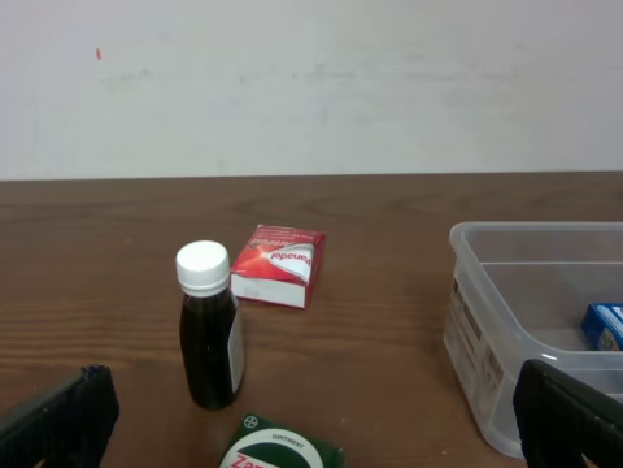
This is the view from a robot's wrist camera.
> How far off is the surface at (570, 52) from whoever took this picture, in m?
0.562 m or so.
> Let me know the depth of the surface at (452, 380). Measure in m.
Approximately 0.310 m.
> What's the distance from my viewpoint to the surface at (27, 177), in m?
0.585 m from the camera.
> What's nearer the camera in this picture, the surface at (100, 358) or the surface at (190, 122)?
the surface at (100, 358)
